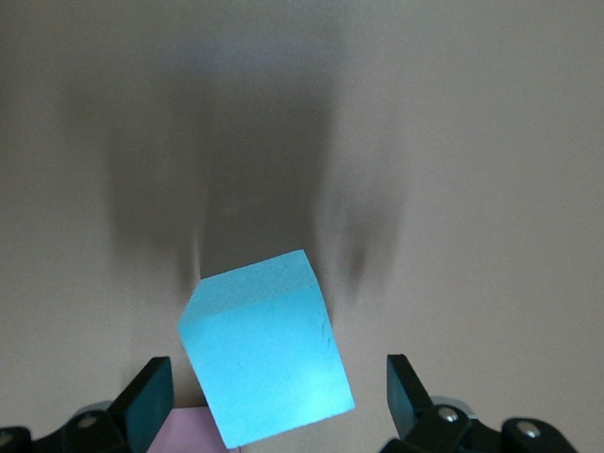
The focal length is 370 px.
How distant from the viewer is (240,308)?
0.144 metres

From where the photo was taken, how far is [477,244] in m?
0.213

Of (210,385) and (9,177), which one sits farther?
(9,177)

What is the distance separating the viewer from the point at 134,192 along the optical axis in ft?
0.612

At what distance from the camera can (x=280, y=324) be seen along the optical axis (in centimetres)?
14.7

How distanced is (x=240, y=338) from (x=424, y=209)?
123mm

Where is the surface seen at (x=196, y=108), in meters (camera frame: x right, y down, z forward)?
(-0.054, -0.060, 0.183)

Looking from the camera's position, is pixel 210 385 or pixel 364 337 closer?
pixel 210 385

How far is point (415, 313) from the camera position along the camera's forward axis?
0.216m

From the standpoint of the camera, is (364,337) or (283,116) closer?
(283,116)

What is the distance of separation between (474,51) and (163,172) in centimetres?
17.6

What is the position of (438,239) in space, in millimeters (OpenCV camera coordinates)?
(77, 6, 209)

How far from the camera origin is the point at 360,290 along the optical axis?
0.209 m

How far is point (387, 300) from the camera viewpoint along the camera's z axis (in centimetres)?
21.2

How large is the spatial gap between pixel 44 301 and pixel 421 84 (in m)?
0.230

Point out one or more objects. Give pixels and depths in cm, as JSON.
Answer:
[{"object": "light blue block", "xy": [266, 356], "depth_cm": 14.8}]

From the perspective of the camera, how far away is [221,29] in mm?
178

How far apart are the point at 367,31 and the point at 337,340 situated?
169mm
